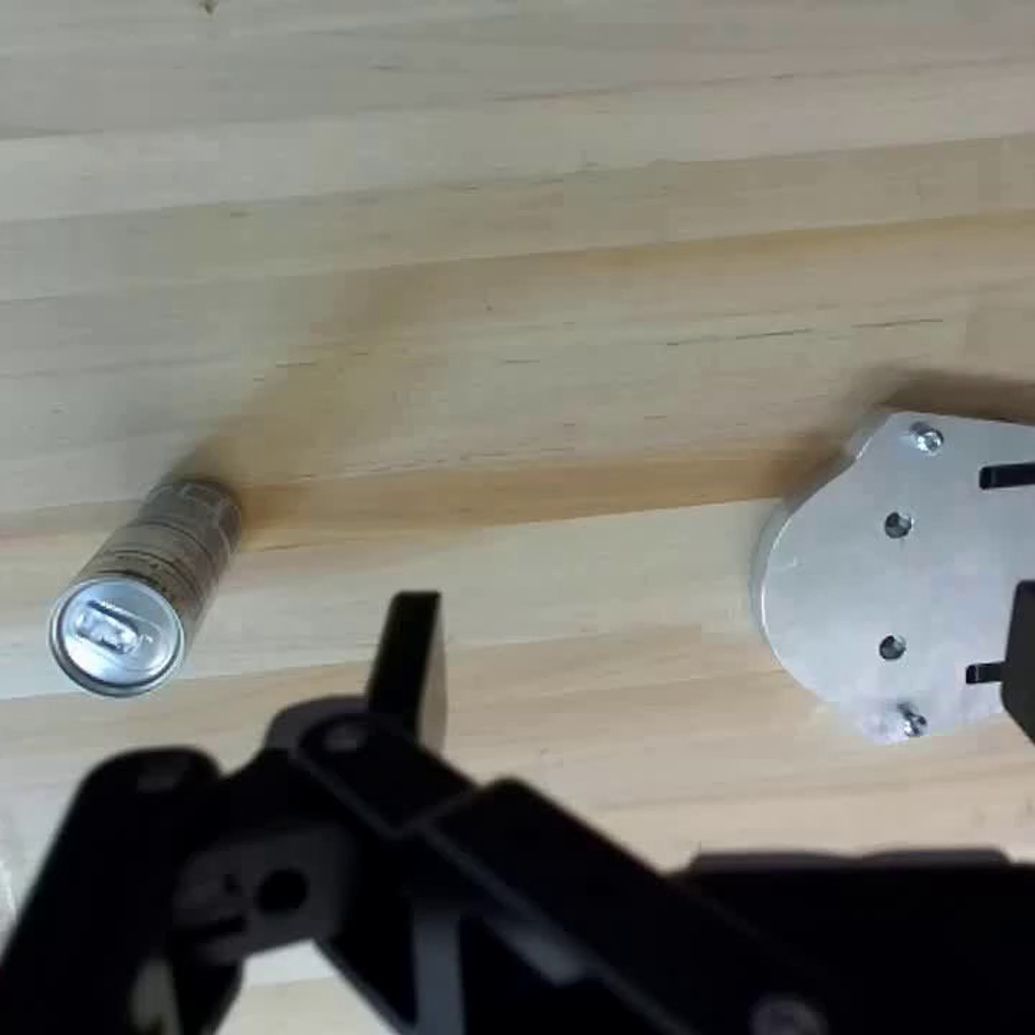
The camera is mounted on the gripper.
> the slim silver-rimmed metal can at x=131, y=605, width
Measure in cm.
Approximately 4.9 cm.
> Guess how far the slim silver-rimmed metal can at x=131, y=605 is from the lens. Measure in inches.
The depth is 15.9 in.
